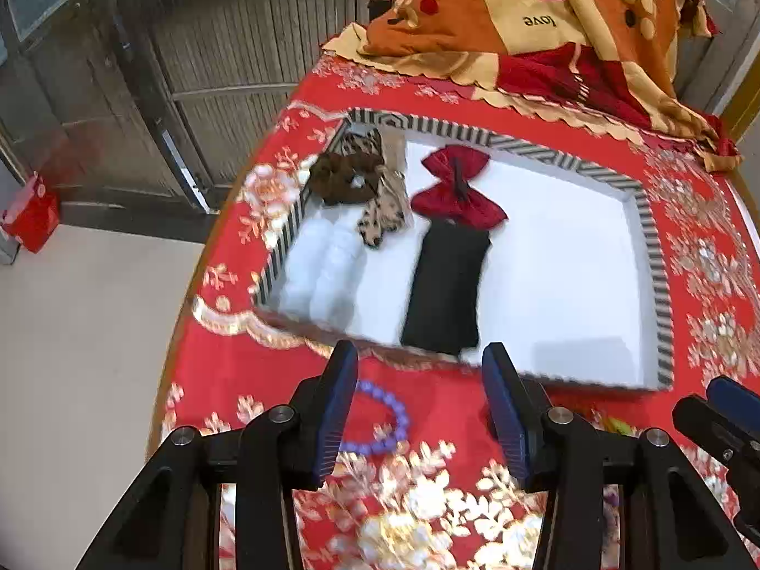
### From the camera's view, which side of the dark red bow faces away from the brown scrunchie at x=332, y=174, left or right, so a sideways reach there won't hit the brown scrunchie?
right

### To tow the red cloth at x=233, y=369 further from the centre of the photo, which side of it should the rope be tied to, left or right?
left

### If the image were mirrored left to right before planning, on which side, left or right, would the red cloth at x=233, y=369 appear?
right

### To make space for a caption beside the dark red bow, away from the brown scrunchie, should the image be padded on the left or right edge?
right

